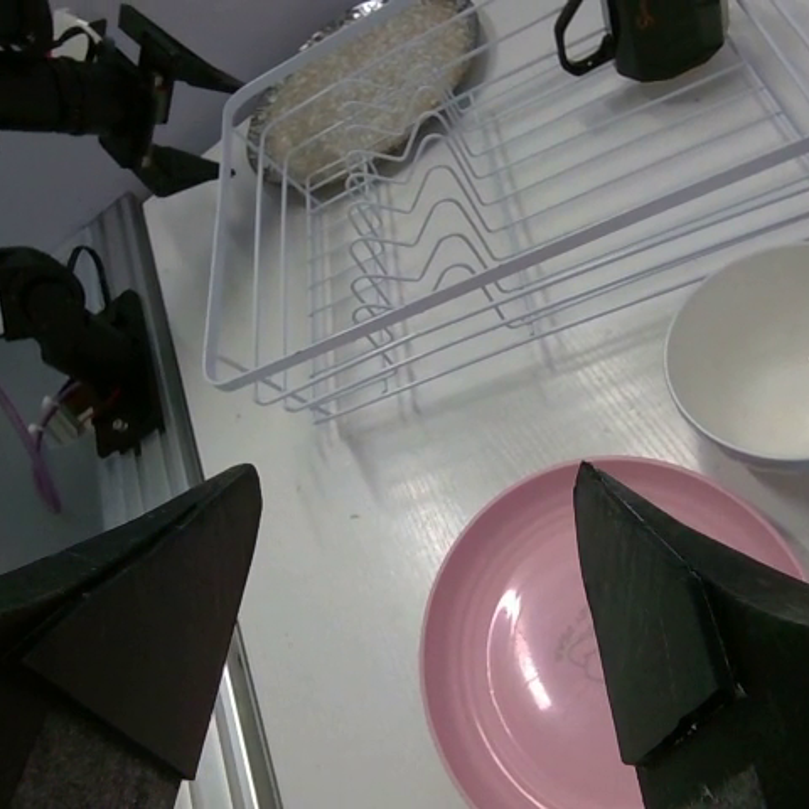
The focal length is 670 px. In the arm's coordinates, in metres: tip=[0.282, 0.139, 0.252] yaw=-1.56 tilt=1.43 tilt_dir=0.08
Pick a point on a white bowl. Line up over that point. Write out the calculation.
White bowl: at (808, 349)
Going straight down, the gripper lands at: (635, 658)
Gap right in the image: about 0.115 m
Gap up in the image: about 0.142 m
Image right, in the arm's axes = (cos(yaw), sin(yaw)) = (cos(-1.56), sin(-1.56)) = (0.011, -1.000)
Image up, in the arm's axes = (-sin(yaw), cos(yaw)) = (1.000, 0.011)
Move = gap right * image right + gap up * image up = 0.115 * (0.011, -1.000) + 0.142 * (1.000, 0.011) = (0.143, -0.113) m
Target = tip + move = (0.282, 0.139) + (0.143, -0.113) = (0.425, 0.026) m
Distance to move = sqrt(0.143^2 + (-0.113)^2) = 0.182 m
Lined up before moving (within 0.02 m)? 0.182 >= 0.02, so no
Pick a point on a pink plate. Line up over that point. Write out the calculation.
Pink plate: at (513, 681)
Going straight down, the gripper lands at: (635, 658)
Gap right in the image: about -0.065 m
Gap up in the image: about -0.008 m
Image right, in the arm's axes = (cos(yaw), sin(yaw)) = (cos(-1.56), sin(-1.56)) = (0.011, -1.000)
Image up, in the arm's axes = (-sin(yaw), cos(yaw)) = (1.000, 0.011)
Move = gap right * image right + gap up * image up = -0.065 * (0.011, -1.000) + (-0.008) * (1.000, 0.011) = (-0.009, 0.065) m
Target = tip + move = (0.282, 0.139) + (-0.009, 0.065) = (0.273, 0.204) m
Distance to move = sqrt((-0.009)^2 + 0.065^2) = 0.066 m
Lined up before moving (within 0.02 m)? 0.066 >= 0.02, so no
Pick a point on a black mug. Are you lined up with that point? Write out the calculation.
Black mug: at (658, 37)
Going straight down, the gripper lands at: (635, 658)
Gap right in the image: about 0.083 m
Gap up in the image: about 0.377 m
Image right, in the arm's axes = (cos(yaw), sin(yaw)) = (cos(-1.56), sin(-1.56)) = (0.011, -1.000)
Image up, in the arm's axes = (-sin(yaw), cos(yaw)) = (1.000, 0.011)
Move = gap right * image right + gap up * image up = 0.083 * (0.011, -1.000) + 0.377 * (1.000, 0.011) = (0.378, -0.079) m
Target = tip + move = (0.282, 0.139) + (0.378, -0.079) = (0.660, 0.060) m
Distance to move = sqrt(0.378^2 + (-0.079)^2) = 0.386 m
Lined up (within 0.02 m)? 0.386 >= 0.02, so no
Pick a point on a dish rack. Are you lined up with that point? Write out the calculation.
Dish rack: at (553, 201)
Going straight down, the gripper lands at: (635, 658)
Gap right in the image: about -0.014 m
Gap up in the image: about 0.329 m
Image right, in the arm's axes = (cos(yaw), sin(yaw)) = (cos(-1.56), sin(-1.56)) = (0.011, -1.000)
Image up, in the arm's axes = (-sin(yaw), cos(yaw)) = (1.000, 0.011)
Move = gap right * image right + gap up * image up = -0.014 * (0.011, -1.000) + 0.329 * (1.000, 0.011) = (0.329, 0.018) m
Target = tip + move = (0.282, 0.139) + (0.329, 0.018) = (0.611, 0.157) m
Distance to move = sqrt(0.329^2 + 0.018^2) = 0.329 m
Lined up (within 0.02 m)? 0.329 >= 0.02, so no
